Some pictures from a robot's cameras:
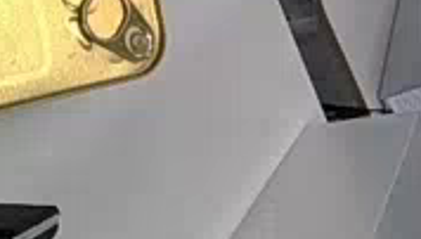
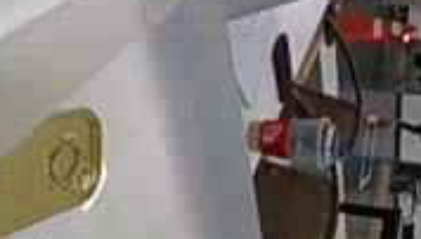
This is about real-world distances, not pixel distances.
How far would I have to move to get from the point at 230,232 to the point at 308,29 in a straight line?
Approx. 88.4 centimeters

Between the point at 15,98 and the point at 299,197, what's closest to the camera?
The point at 15,98

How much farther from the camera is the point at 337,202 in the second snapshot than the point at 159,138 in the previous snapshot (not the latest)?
144.3 centimeters

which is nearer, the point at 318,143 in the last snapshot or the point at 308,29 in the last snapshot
The point at 318,143 in the last snapshot

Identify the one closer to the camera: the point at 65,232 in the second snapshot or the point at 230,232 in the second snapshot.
The point at 65,232 in the second snapshot

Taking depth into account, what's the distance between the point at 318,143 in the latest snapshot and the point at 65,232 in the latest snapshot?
Approx. 61.9 centimeters

